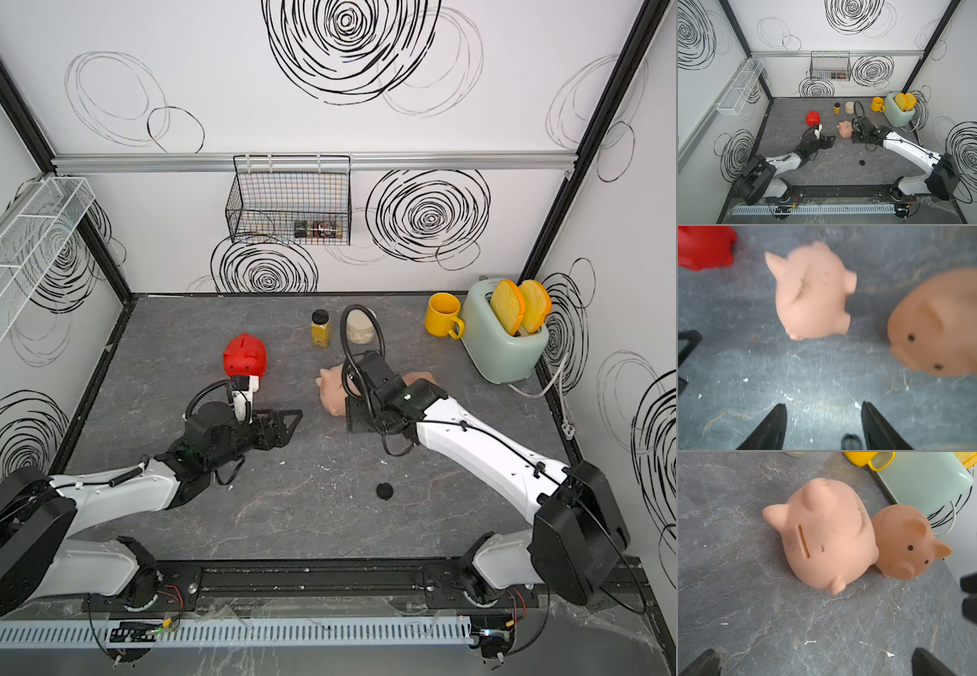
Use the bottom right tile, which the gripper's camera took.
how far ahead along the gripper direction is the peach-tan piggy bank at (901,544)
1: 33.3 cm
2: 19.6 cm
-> 2: 19.6 cm
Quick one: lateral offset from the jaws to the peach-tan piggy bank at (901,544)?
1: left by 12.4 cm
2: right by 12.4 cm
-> 2: right by 12.4 cm
